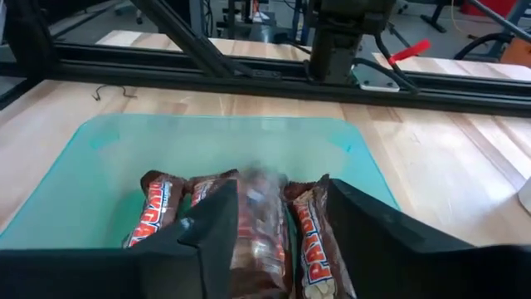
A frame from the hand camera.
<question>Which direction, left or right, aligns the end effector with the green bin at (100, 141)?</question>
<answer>Left.</answer>
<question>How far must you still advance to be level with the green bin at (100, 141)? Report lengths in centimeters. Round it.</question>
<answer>~7 centimeters.</answer>
